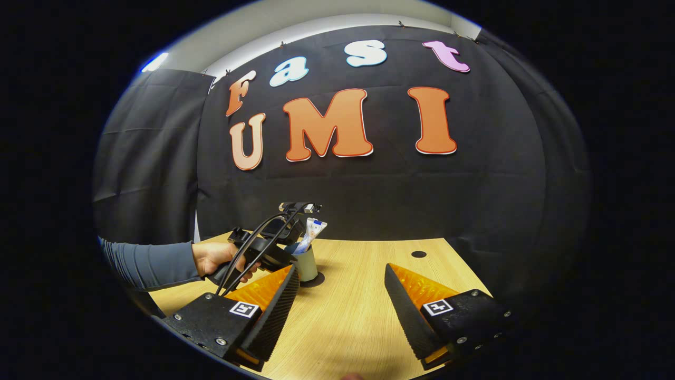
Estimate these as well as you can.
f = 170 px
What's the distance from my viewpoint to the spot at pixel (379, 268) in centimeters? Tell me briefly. I'd estimate 42.6 centimeters.
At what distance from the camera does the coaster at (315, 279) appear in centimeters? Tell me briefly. I'd estimate 38.6 centimeters.
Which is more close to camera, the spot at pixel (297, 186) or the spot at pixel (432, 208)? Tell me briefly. Going with the spot at pixel (432, 208).
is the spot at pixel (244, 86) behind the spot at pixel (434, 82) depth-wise Yes
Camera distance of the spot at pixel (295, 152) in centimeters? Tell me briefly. Roughly 65.1 centimeters.
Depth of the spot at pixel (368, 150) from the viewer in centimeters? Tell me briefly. About 55.6 centimeters from the camera.
